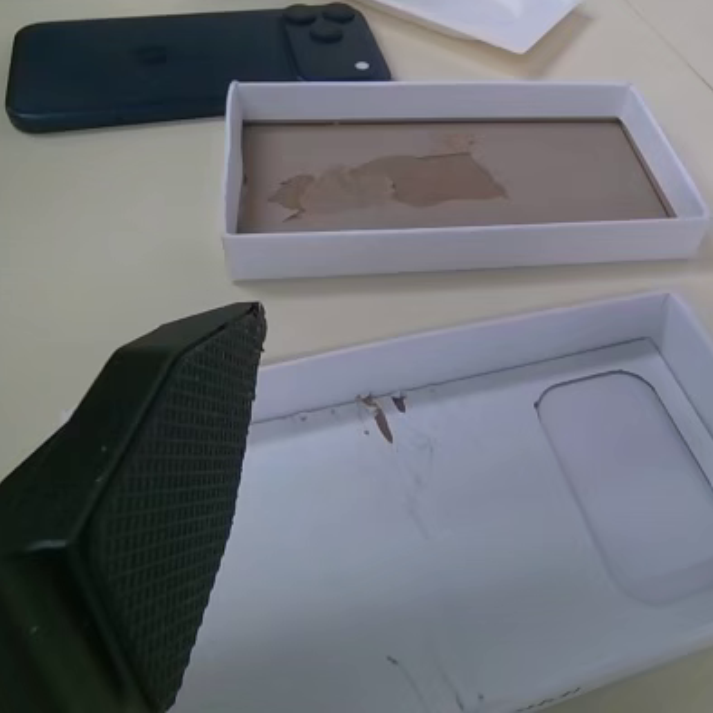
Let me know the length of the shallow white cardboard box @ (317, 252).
18.0 centimetres
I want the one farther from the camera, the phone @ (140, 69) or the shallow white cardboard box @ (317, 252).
the phone
